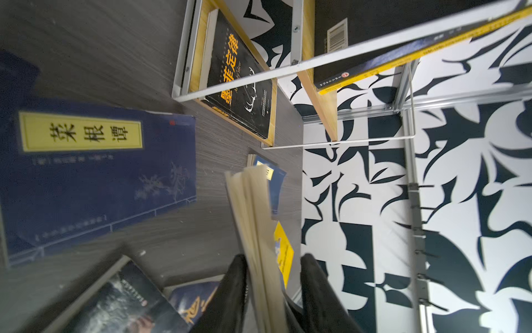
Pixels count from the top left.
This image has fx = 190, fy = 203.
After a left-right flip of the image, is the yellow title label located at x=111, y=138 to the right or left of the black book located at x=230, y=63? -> right
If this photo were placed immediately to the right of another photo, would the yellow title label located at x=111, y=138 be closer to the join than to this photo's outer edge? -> yes
